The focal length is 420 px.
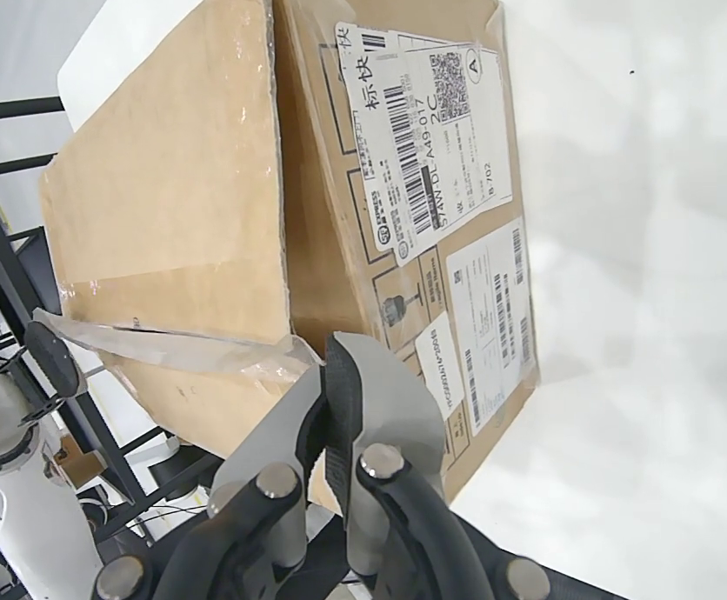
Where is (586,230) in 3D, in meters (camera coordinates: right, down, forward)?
(0.128, -0.039, 0.248)

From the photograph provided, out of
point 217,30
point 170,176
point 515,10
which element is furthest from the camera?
point 515,10

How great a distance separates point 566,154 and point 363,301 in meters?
0.16

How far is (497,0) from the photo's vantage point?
0.766 feet

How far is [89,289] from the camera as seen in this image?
292 mm

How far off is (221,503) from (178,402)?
0.767 ft

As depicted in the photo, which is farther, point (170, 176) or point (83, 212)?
point (83, 212)

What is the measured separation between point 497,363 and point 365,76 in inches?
6.64

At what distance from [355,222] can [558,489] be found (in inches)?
11.45

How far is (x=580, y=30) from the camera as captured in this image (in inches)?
8.54

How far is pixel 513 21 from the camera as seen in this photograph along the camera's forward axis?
9.24 inches

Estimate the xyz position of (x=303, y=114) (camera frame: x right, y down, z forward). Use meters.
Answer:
(-0.020, -0.059, 0.139)

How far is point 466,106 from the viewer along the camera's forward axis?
0.21 metres

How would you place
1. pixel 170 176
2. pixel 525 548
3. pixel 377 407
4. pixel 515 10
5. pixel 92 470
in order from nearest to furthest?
pixel 377 407
pixel 170 176
pixel 515 10
pixel 525 548
pixel 92 470

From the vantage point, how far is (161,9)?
41.5 cm

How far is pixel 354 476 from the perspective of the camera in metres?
0.08

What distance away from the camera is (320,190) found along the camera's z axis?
146mm

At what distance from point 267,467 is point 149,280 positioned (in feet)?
0.58

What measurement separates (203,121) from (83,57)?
0.59 m

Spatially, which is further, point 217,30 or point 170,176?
point 170,176

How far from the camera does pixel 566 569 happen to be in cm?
34.4

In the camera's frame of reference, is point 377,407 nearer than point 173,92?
Yes

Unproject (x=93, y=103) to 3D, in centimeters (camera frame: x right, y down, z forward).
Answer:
(-37.9, -27.2, 57.3)
